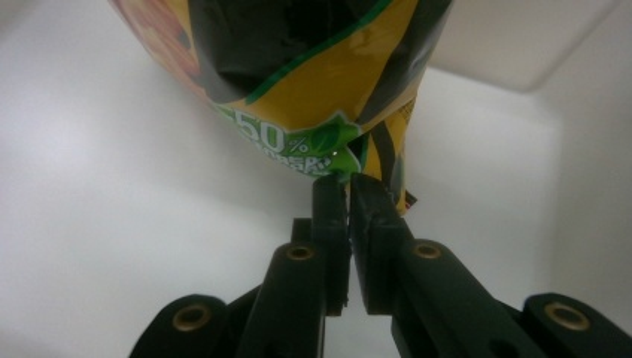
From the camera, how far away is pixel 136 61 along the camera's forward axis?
16.6 cm

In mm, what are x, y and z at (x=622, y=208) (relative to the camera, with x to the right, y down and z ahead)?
(100, 9, 105)

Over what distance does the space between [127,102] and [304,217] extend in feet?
0.34

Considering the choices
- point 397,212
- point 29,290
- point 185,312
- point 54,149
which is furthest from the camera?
point 54,149

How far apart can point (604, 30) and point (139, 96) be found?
202 mm

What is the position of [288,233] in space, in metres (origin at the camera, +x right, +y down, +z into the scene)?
(-0.012, 0.023, 0.137)

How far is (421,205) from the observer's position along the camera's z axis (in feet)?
0.47

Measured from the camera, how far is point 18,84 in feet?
0.52

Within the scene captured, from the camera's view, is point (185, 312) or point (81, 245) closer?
point (185, 312)

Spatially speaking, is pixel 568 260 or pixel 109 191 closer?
pixel 568 260

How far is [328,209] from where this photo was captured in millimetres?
84

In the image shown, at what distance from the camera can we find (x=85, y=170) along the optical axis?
145 millimetres

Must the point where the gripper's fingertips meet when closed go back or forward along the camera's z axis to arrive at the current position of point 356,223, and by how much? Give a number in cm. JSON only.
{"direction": "back", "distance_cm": 2.8}

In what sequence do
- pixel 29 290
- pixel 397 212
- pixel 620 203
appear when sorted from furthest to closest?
pixel 29 290 → pixel 620 203 → pixel 397 212

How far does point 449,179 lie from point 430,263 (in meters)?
0.09

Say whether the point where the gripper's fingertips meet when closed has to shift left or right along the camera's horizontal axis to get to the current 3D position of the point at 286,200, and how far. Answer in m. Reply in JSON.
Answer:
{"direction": "left", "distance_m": 0.021}

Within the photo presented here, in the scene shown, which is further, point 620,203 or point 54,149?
point 54,149

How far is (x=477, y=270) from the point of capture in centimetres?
13.3

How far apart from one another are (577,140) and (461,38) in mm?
68

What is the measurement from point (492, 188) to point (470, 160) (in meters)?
0.02

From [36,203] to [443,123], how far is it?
0.614 ft

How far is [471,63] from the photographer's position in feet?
0.53

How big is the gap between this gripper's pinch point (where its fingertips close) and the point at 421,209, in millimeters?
47

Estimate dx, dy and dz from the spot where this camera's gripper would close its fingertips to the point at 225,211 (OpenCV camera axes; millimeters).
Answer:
(-48, 7, 27)

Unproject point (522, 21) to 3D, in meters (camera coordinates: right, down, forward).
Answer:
(0.087, -0.067, 0.136)

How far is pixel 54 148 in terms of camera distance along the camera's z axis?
0.15 metres

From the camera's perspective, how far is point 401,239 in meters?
0.07
